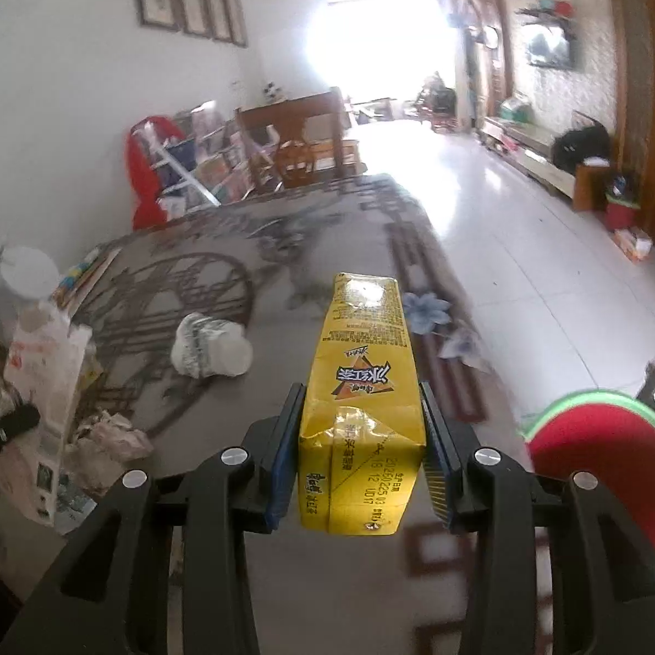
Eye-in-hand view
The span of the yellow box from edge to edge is 1.5 inches.
